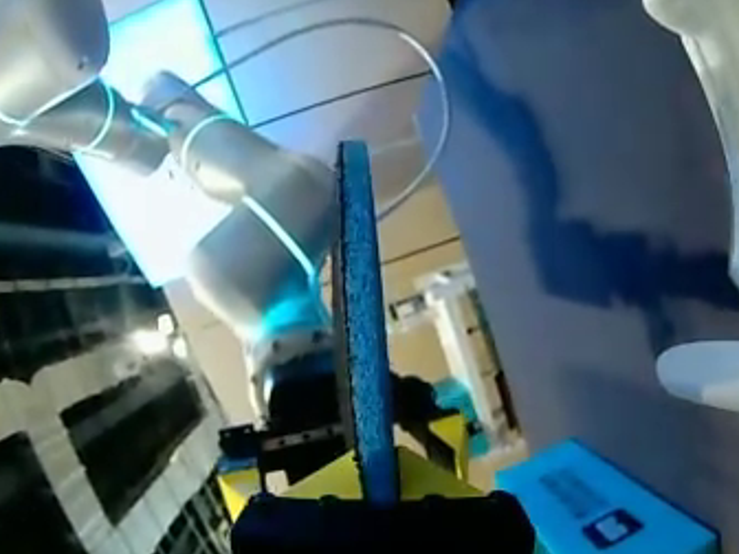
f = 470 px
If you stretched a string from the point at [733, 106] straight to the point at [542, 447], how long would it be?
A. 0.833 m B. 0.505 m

A

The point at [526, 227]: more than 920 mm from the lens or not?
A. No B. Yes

A

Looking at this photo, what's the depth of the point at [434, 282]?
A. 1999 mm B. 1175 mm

A

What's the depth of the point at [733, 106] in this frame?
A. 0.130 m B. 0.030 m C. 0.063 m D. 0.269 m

A

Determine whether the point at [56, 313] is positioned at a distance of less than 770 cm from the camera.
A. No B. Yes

B

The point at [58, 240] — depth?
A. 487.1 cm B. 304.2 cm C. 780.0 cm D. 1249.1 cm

A

